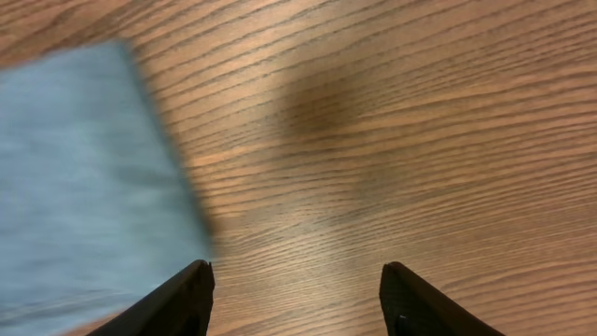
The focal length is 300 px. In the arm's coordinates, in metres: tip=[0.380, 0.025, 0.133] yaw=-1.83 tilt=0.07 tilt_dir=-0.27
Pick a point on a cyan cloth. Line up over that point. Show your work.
Cyan cloth: at (103, 229)
Where the gripper would land: (296, 148)
Gap right in the image ≈ -0.164 m
Gap up in the image ≈ -0.075 m
Image right, in the arm's axes = (cos(yaw), sin(yaw)) = (cos(-1.83), sin(-1.83)) = (-0.256, -0.967)
Image up, in the arm's axes = (-sin(yaw), cos(yaw)) = (0.967, -0.256)
Move = gap right × image right + gap up × image up = -0.164 × (-0.256, -0.967) + (-0.075) × (0.967, -0.256) = (-0.031, 0.178) m
Goal = tip + move = (0.380, 0.025) + (-0.031, 0.178) = (0.349, 0.203) m
Length of the move = √((-0.031)² + 0.178²) = 0.181 m
Already lined up (within 0.02 m)? 0.181 ≥ 0.02, so no
